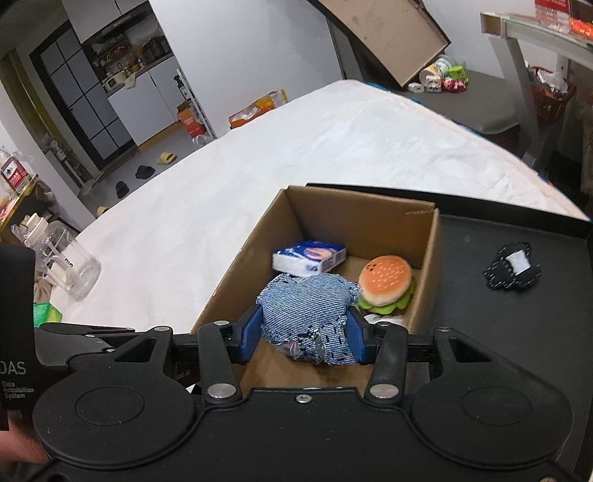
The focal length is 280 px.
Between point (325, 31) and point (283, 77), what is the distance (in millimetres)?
424

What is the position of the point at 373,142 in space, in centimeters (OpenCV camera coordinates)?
(12.6, -18.3, 46.5)

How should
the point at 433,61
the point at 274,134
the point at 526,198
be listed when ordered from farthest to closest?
1. the point at 433,61
2. the point at 274,134
3. the point at 526,198

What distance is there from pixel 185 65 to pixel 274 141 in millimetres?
1147

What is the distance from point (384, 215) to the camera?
9.61 inches

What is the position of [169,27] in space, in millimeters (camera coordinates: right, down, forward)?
(-718, -1162, 1005)

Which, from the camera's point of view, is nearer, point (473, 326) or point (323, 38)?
point (473, 326)

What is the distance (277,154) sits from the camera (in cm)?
53.7

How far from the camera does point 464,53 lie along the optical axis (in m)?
0.676

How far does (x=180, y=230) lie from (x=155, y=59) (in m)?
2.699

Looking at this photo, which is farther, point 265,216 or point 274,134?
point 274,134

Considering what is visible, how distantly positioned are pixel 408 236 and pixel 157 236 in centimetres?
45.8

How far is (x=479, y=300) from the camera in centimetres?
24.2

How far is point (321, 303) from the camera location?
0.430 ft

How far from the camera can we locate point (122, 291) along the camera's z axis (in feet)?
1.390

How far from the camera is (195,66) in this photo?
1.222m

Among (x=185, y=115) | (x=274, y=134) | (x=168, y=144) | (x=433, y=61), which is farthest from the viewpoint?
(x=168, y=144)

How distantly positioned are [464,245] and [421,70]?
0.656 meters

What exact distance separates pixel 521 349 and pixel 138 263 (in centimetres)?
59.4

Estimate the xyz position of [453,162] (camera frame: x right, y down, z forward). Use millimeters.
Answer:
(230, -126, 367)

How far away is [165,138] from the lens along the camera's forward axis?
7.556 feet

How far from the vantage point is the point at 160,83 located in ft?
6.700

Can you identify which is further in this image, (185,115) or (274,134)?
(185,115)
